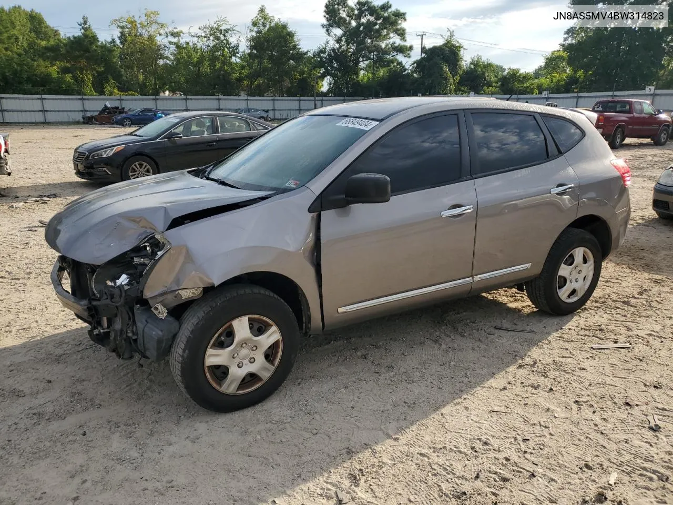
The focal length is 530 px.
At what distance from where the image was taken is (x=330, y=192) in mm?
3373

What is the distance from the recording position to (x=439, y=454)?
2910 mm

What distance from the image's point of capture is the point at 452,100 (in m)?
4.10

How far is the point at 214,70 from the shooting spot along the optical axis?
59469 millimetres

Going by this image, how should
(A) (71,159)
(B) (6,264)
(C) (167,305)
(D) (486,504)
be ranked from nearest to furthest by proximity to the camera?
(D) (486,504) < (C) (167,305) < (B) (6,264) < (A) (71,159)

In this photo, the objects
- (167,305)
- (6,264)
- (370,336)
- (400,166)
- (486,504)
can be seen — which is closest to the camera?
(486,504)

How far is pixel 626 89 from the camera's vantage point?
53.7 m

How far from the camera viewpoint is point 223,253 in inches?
120

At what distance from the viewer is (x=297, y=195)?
3.33 metres

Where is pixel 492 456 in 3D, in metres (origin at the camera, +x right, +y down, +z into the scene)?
(0.85, 1.11, 2.89)

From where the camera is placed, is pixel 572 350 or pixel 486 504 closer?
pixel 486 504

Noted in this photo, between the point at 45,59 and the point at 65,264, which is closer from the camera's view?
the point at 65,264

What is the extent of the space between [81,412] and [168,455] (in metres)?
0.79

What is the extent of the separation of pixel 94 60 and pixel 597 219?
58.9m

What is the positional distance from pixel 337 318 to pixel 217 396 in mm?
913

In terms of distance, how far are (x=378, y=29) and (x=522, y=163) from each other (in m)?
64.9

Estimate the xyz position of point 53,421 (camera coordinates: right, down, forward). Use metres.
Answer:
(-1.71, 1.02, 3.22)

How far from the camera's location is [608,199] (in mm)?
4613

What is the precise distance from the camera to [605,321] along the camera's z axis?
464 cm

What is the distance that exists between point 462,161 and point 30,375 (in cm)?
344

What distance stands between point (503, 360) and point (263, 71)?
2378 inches

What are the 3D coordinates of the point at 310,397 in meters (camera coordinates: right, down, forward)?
(-0.17, 0.94, 3.47)
